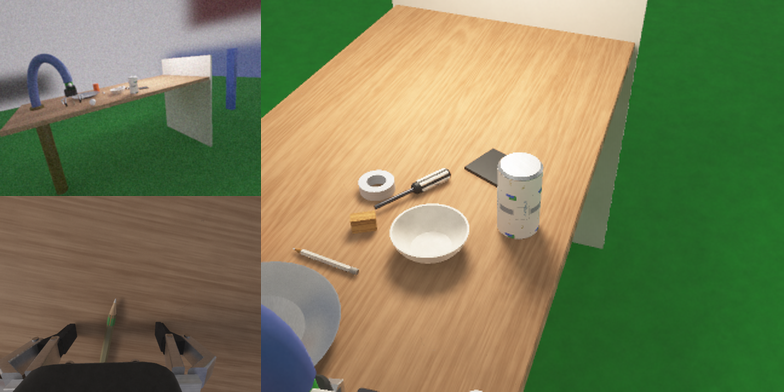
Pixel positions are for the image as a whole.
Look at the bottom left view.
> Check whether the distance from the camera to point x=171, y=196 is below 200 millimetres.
yes
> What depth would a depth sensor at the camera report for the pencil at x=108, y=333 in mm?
117 millimetres
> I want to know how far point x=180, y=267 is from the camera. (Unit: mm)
112 millimetres
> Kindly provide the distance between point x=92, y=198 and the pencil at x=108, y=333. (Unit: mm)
127 millimetres
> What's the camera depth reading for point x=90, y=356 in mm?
131 millimetres
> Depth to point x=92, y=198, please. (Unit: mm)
97 millimetres
